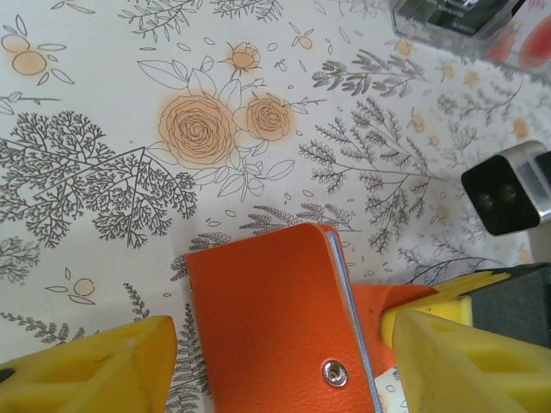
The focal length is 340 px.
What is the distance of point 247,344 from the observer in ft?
0.41

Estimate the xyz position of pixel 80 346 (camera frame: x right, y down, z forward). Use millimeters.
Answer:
(-43, 31, 73)

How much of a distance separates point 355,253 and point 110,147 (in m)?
0.14

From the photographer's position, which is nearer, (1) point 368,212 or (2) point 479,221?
(1) point 368,212

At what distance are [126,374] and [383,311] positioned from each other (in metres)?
0.12

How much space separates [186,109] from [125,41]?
45mm

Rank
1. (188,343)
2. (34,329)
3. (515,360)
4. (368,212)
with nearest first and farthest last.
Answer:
(515,360) → (34,329) → (188,343) → (368,212)

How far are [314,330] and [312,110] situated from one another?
0.14 m

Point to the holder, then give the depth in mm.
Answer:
[275, 318], 118 mm

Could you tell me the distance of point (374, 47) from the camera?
242 millimetres

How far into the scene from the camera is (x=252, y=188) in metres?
0.18

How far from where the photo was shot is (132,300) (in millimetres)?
145

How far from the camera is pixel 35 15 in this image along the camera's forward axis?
15.3 cm

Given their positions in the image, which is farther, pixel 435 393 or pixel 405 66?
pixel 405 66

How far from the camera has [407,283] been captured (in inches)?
8.25

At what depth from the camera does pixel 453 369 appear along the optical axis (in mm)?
63

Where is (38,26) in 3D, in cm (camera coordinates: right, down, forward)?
(-11.0, -8.3, 15.2)

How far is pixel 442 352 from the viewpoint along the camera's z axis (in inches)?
2.65
